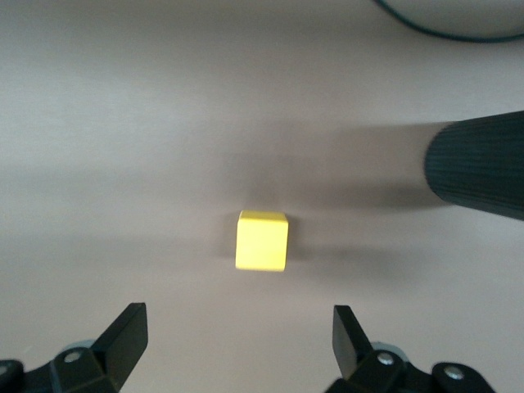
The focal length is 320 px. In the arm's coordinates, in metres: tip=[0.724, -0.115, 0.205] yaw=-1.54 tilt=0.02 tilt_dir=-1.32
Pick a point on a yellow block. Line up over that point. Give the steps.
Yellow block: pixel (263, 229)
Going straight down, the gripper lands at: (248, 242)
Error right in the image ≈ 0.014 m
Error up in the image ≈ 0.013 m
Image right, in the arm's axes = (cos(yaw), sin(yaw)) = (cos(-1.54), sin(-1.54)) = (0.031, -1.000)
Image up, in the arm's axes = (-sin(yaw), cos(yaw)) = (1.000, 0.031)
Move = error right × image right + error up × image up = 0.014 × (0.031, -1.000) + 0.013 × (1.000, 0.031) = (0.013, -0.014) m
Goal = tip + move = (0.724, -0.115) + (0.013, -0.014) = (0.737, -0.129) m
Distance to move = √(0.013² + (-0.014)²) = 0.019 m
Lined up already (within 0.02 m)? 0.019 < 0.02, so yes
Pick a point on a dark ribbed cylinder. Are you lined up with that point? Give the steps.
Dark ribbed cylinder: pixel (473, 165)
Going straight down, the gripper lands at: (248, 242)
Error right in the image ≈ 0.196 m
Error up in the image ≈ 0.073 m
Image right, in the arm's axes = (cos(yaw), sin(yaw)) = (cos(-1.54), sin(-1.54)) = (0.031, -1.000)
Image up, in the arm's axes = (-sin(yaw), cos(yaw)) = (1.000, 0.031)
Move = error right × image right + error up × image up = 0.196 × (0.031, -1.000) + 0.073 × (1.000, 0.031) = (0.079, -0.194) m
Goal = tip + move = (0.724, -0.115) + (0.079, -0.194) = (0.803, -0.309) m
Distance to move = √(0.079² + (-0.194)²) = 0.209 m
Lined up (within 0.02 m)? 0.209 ≥ 0.02, so no
